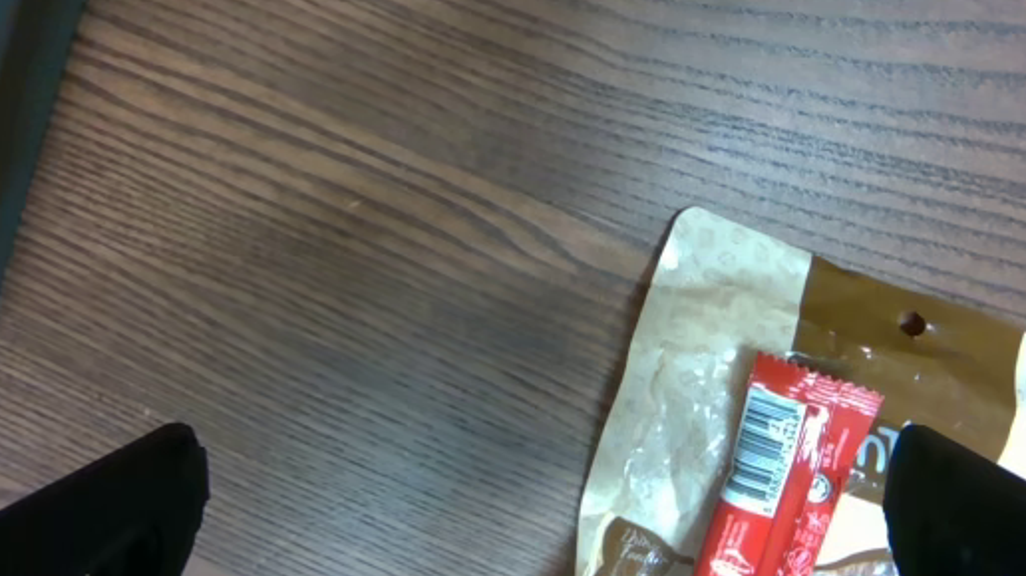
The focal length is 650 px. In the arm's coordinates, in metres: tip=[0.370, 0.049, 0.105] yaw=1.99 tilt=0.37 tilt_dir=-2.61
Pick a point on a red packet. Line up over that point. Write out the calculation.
Red packet: at (806, 410)
Spot straight below the gripper: (551, 307)
Offset right in the picture ~ 0.069 m
Offset up in the picture ~ -0.020 m
Picture right, in the arm's axes = (cos(yaw), sin(yaw)) = (cos(1.99), sin(1.99)) = (-0.407, 0.913)
Picture up, in the arm's axes = (-sin(yaw), cos(yaw)) = (-0.913, -0.407)
Move = offset right * picture right + offset up * picture up = 0.069 * (-0.407, 0.913) + (-0.020) * (-0.913, -0.407) = (-0.010, 0.071) m
Goal = tip + move = (0.370, 0.049) + (-0.010, 0.071) = (0.360, 0.120) m
Length of the move = sqrt((-0.010)**2 + 0.071**2) = 0.072 m
Lined up already (within 0.02 m)? 0.072 >= 0.02, so no
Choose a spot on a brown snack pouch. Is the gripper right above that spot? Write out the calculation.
Brown snack pouch: at (975, 380)
Spot straight below the gripper: (551, 307)
Offset right in the picture ~ 0.126 m
Offset up in the picture ~ -0.017 m
Picture right, in the arm's axes = (cos(yaw), sin(yaw)) = (cos(1.99), sin(1.99)) = (-0.407, 0.913)
Picture up, in the arm's axes = (-sin(yaw), cos(yaw)) = (-0.913, -0.407)
Move = offset right * picture right + offset up * picture up = 0.126 * (-0.407, 0.913) + (-0.017) * (-0.913, -0.407) = (-0.036, 0.122) m
Goal = tip + move = (0.370, 0.049) + (-0.036, 0.122) = (0.334, 0.171) m
Length of the move = sqrt((-0.036)**2 + 0.122**2) = 0.127 m
Lined up (within 0.02 m)? 0.127 >= 0.02, so no
